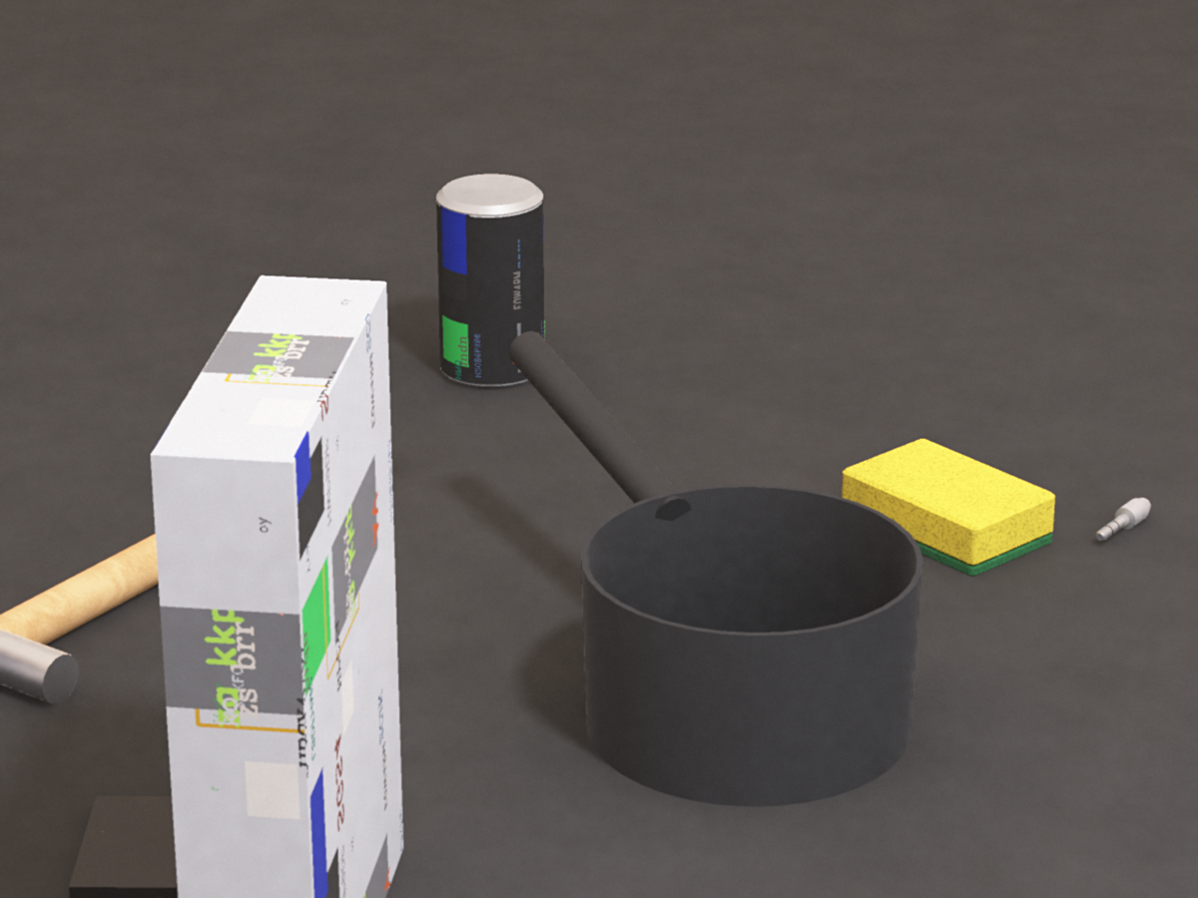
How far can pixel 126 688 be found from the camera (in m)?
1.74

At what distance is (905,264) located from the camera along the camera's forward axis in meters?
2.29

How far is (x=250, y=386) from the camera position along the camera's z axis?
53.96 inches

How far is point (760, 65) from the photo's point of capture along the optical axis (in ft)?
8.85

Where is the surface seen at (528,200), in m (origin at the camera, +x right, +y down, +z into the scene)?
(-0.043, -0.153, 2.061)

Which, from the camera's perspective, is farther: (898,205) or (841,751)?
(898,205)

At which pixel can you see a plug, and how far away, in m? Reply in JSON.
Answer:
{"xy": [1125, 518], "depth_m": 1.907}

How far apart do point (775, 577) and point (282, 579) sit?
486 mm

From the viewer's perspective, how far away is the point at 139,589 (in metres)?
1.83

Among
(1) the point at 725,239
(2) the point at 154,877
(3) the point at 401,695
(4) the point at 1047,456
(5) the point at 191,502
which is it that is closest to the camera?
(5) the point at 191,502

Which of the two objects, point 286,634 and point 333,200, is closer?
point 286,634

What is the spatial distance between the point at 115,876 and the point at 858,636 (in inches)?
14.52

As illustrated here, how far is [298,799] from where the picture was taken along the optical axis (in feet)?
4.49

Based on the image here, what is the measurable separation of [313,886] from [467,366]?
2.434ft

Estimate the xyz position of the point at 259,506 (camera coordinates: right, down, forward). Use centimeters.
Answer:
(-13.3, 2.2, 131.4)

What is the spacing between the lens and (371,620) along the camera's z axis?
1.49m

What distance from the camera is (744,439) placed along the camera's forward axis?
203.0 centimetres

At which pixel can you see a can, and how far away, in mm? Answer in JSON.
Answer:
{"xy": [488, 276], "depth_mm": 2064}

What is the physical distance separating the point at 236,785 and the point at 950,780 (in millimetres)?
431
